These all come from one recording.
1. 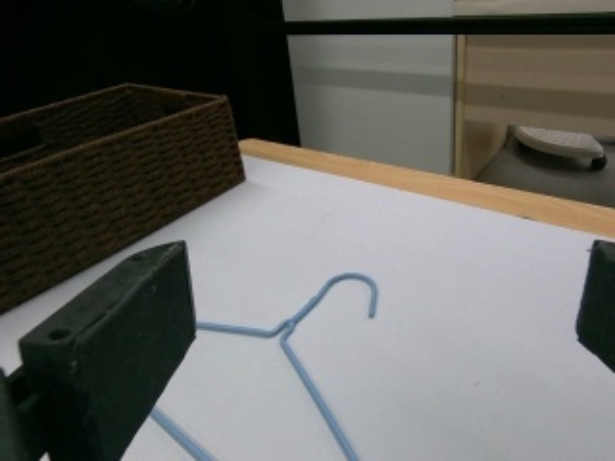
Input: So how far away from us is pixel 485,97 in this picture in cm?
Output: 136.5 cm
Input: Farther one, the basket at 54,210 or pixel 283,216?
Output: pixel 283,216
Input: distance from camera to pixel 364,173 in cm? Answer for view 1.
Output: 60.1 cm
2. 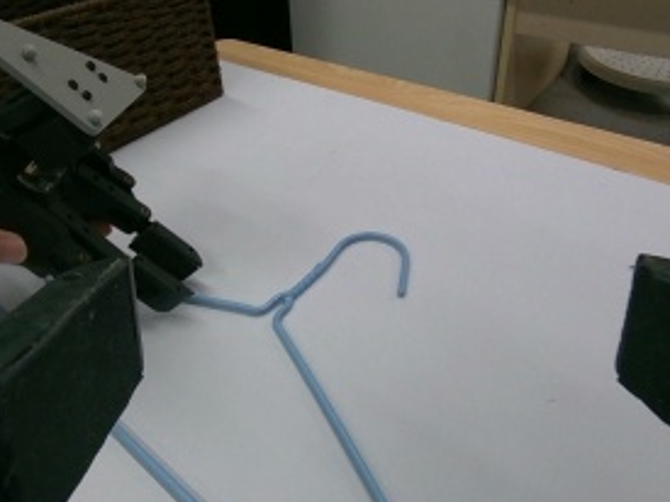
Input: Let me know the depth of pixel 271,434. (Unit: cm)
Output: 25.0 cm
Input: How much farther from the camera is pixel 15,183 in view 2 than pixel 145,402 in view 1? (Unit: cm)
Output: 16.7 cm
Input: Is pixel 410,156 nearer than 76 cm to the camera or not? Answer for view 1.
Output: no
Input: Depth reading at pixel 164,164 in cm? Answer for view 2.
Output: 44.3 cm
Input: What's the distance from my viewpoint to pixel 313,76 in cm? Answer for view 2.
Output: 59.3 cm
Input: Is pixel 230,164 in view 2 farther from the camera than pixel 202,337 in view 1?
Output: yes
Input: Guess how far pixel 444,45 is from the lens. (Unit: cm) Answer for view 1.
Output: 133.0 cm
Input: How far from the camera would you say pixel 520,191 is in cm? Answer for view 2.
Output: 38.5 cm
